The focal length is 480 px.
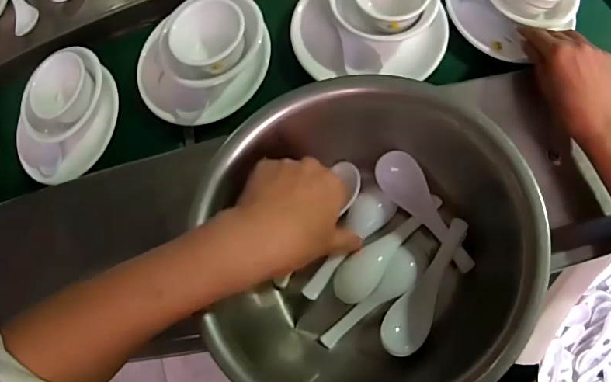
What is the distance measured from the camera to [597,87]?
345mm

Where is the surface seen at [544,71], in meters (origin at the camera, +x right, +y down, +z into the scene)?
(0.210, -0.108, 0.378)

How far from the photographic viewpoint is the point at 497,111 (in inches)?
17.97

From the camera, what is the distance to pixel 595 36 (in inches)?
18.90

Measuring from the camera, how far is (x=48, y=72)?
474 mm

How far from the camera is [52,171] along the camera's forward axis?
498mm

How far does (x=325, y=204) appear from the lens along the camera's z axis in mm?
327

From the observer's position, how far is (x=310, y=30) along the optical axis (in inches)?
19.51

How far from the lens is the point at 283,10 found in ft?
1.746

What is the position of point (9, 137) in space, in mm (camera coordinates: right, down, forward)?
(-376, -68, 519)

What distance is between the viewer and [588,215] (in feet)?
1.433
